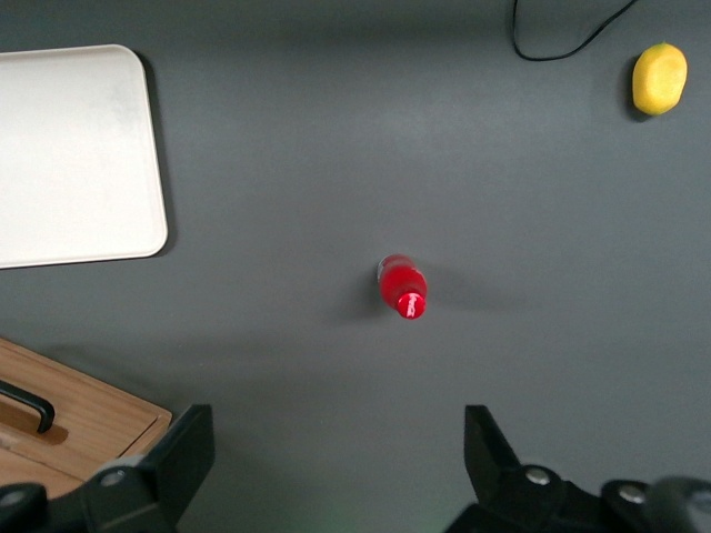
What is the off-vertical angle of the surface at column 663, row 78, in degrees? About 82 degrees
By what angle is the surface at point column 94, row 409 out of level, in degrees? About 89 degrees
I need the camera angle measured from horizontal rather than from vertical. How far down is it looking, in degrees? About 81 degrees
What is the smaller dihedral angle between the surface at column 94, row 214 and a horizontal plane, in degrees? About 0 degrees
